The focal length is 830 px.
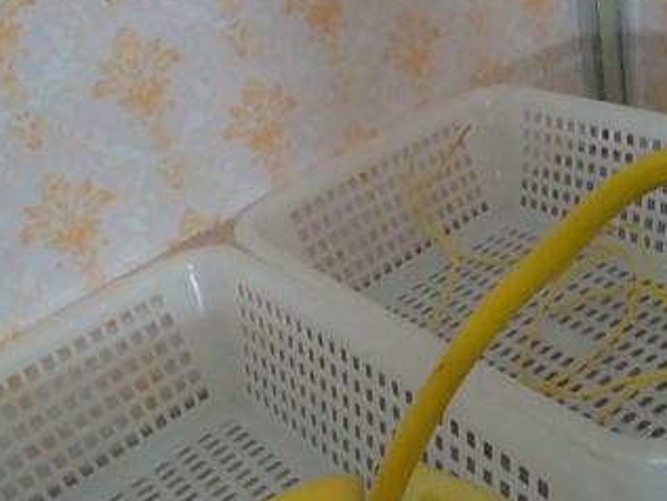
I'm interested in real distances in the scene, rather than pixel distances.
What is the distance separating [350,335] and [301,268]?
7.3cm

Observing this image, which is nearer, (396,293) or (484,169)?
(396,293)

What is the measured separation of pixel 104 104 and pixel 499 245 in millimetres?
314

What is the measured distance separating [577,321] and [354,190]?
182mm

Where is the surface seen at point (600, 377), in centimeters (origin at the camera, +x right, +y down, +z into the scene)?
(16.1, 7.6, 49.3)

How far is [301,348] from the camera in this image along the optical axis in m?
0.47

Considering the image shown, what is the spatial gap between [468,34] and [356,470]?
368 millimetres

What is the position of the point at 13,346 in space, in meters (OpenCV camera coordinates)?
(-0.185, 0.055, 0.491)

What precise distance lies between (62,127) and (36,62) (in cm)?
4.0

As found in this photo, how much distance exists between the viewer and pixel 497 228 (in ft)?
2.16

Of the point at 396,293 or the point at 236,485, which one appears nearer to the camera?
the point at 236,485

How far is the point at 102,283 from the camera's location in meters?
0.53

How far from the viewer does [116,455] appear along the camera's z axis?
52.2cm

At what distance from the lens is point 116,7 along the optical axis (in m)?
0.48

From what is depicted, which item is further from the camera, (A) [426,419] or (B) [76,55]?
(B) [76,55]

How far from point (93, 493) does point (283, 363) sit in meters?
0.14

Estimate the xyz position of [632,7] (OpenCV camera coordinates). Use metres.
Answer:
(0.266, -0.216, 0.712)

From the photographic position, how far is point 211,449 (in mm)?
526

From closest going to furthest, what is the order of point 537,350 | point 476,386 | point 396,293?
1. point 476,386
2. point 537,350
3. point 396,293

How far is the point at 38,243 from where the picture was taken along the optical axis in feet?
1.62

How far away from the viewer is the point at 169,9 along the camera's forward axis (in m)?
0.50

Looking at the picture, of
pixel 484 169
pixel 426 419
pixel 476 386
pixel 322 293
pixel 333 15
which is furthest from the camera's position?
pixel 484 169

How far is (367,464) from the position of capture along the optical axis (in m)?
0.44
